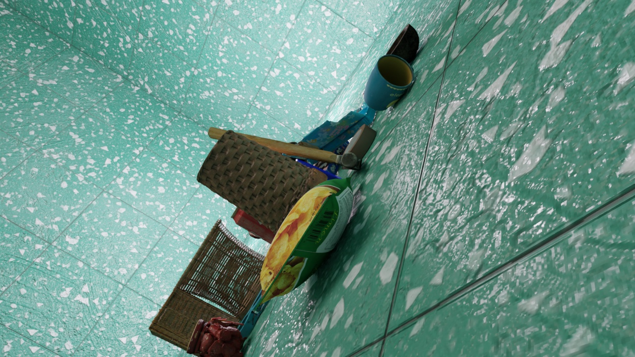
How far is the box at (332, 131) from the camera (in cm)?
117.2
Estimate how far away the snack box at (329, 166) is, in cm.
124.2
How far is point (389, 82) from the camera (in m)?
0.932
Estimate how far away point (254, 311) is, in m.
1.021
